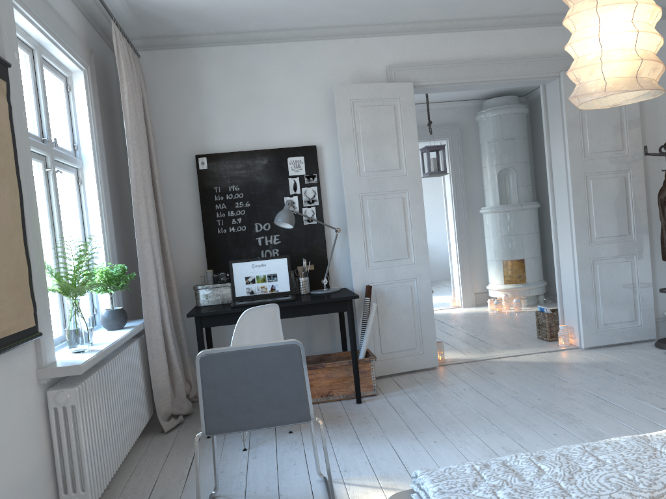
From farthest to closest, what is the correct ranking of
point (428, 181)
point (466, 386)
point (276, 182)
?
1. point (428, 181)
2. point (276, 182)
3. point (466, 386)

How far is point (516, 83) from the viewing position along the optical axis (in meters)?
4.91

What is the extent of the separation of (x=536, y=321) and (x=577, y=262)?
0.90 meters

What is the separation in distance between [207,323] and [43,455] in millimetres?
1576

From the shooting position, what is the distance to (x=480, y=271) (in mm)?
8005

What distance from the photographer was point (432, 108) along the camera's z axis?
7.80 metres

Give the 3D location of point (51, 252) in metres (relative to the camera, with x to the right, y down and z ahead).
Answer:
(-1.48, -0.04, 3.02)

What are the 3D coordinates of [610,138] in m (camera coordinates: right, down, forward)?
(2.33, -1.02, 4.85)

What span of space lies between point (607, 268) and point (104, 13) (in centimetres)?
435

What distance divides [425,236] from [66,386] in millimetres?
3001

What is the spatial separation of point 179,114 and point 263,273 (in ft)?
4.76

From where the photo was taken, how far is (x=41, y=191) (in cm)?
301

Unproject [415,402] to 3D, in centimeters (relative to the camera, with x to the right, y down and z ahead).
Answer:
(56, 97, 391)

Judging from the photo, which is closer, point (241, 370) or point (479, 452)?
point (241, 370)

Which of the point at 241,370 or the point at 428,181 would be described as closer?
the point at 241,370

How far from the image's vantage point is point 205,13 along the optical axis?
13.3ft

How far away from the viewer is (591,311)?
4.88 meters

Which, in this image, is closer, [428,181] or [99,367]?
[99,367]

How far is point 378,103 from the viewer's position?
4582 mm

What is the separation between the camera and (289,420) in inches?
92.6

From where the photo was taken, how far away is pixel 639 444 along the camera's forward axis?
1.41m

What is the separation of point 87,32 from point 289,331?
2581 mm

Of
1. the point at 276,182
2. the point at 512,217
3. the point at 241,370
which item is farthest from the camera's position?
the point at 512,217
